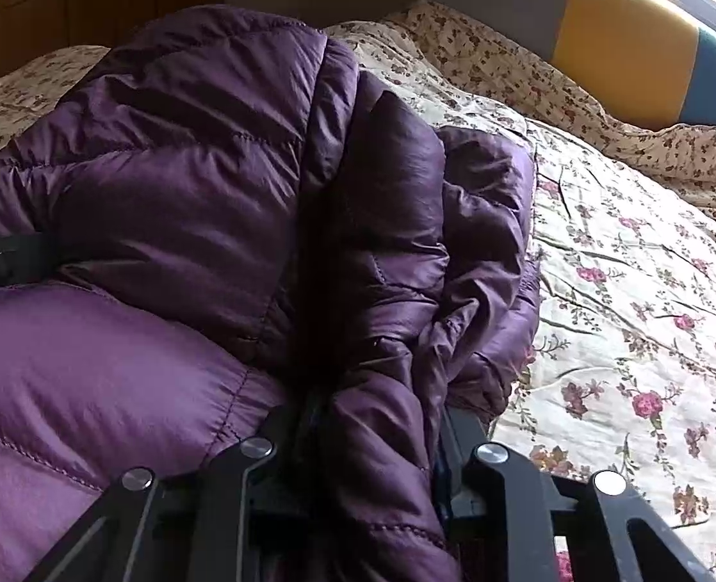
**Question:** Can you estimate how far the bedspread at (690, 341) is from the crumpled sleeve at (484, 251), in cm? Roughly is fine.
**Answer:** About 24 centimeters, straight-line.

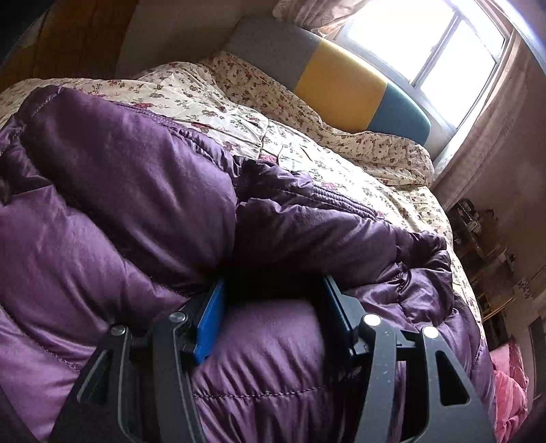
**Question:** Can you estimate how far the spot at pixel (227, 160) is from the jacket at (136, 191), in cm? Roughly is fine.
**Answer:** About 6 centimeters, straight-line.

